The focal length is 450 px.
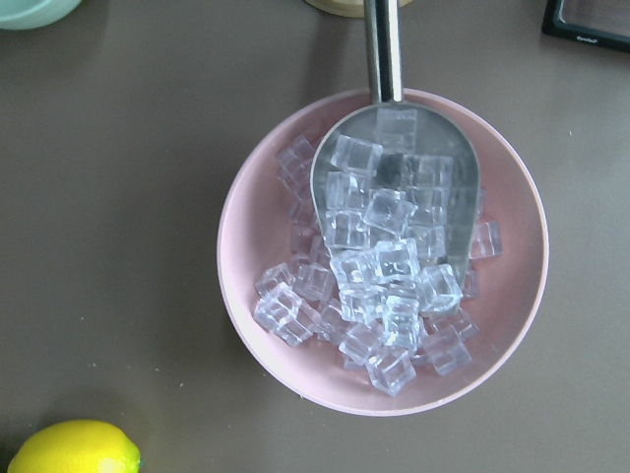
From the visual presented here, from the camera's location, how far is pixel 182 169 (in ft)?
1.208

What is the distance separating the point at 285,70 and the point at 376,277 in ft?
0.621

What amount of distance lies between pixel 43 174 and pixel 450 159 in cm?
31.5

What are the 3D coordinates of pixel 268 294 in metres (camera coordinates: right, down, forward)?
(-0.033, 0.040, 0.310)

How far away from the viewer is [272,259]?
343mm

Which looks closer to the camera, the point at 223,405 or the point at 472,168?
the point at 472,168

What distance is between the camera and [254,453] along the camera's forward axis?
0.375 m

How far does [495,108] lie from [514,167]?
11.2 cm

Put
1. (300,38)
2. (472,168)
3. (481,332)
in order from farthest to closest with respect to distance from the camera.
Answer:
1. (300,38)
2. (481,332)
3. (472,168)

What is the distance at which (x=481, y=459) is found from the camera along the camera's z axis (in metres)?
0.376

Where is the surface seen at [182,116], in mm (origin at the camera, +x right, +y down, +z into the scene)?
(-108, -95, 367)

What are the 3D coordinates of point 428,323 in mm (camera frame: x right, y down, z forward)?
(77, 61, 312)

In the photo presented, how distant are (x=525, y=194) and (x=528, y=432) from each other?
0.216m

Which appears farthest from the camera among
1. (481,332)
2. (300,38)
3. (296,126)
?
(300,38)

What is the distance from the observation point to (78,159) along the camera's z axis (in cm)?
36.7

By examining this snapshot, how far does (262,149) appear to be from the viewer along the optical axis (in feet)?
0.892

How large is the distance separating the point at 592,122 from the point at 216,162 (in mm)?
307

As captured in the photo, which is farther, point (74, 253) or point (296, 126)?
point (74, 253)

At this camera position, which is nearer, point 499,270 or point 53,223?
point 499,270

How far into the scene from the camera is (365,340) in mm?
294

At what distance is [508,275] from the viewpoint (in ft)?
1.006

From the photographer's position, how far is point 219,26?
1.198 feet

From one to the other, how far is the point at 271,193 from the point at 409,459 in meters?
0.247
